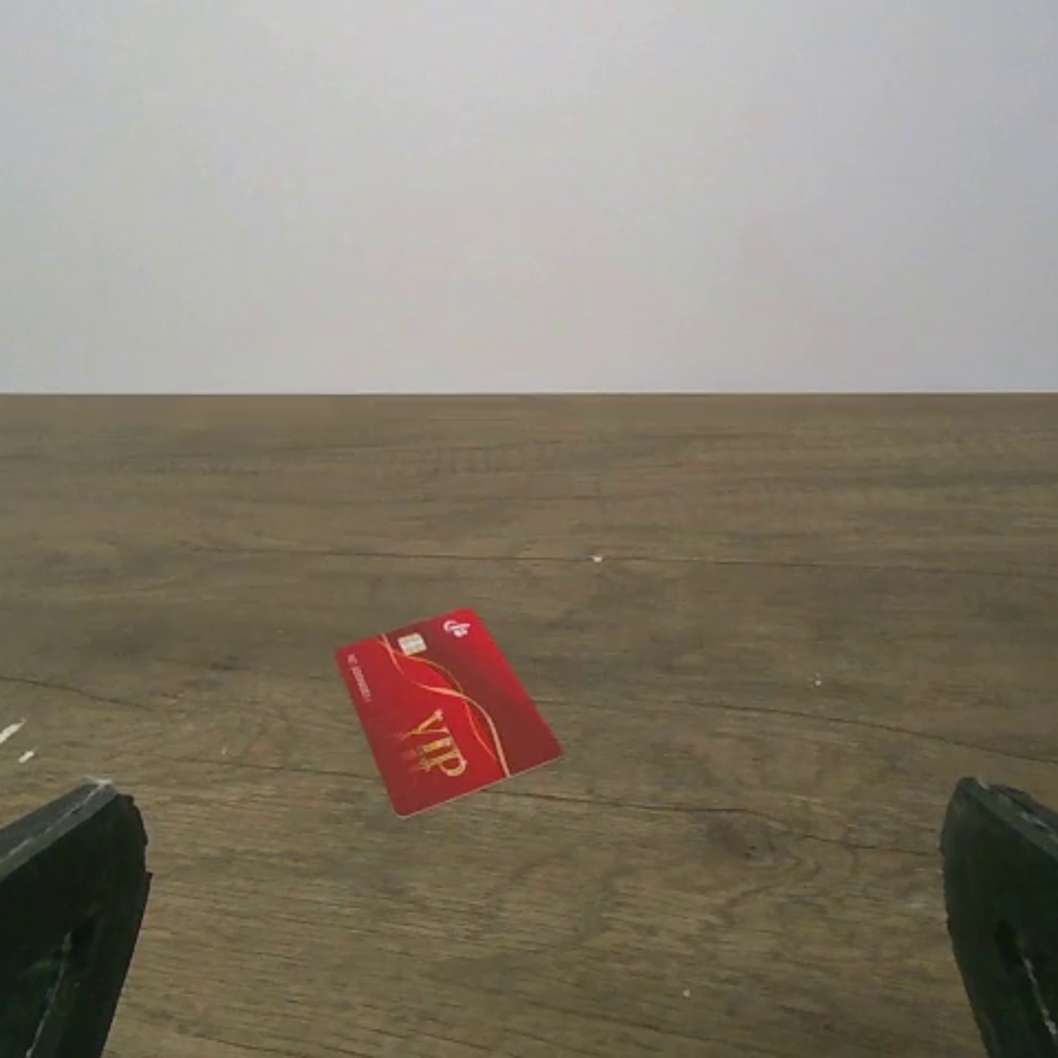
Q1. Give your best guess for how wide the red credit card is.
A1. 5.3 cm.

